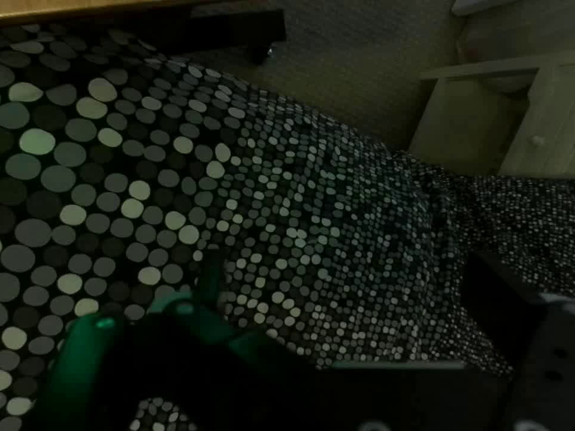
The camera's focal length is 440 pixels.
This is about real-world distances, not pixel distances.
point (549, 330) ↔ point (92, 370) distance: 10 centimetres
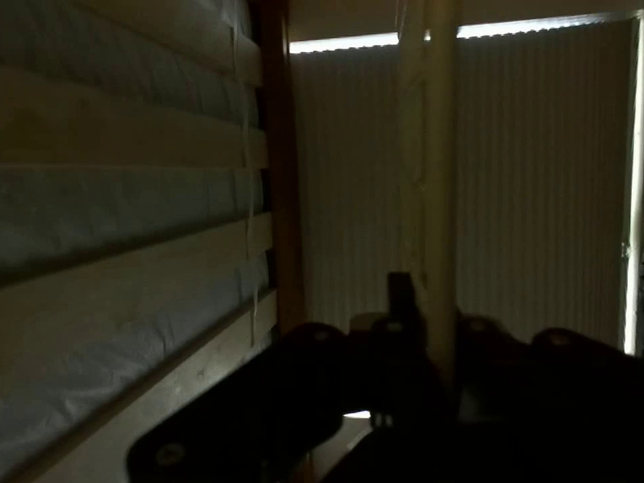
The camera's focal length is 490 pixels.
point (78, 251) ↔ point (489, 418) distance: 42 centimetres
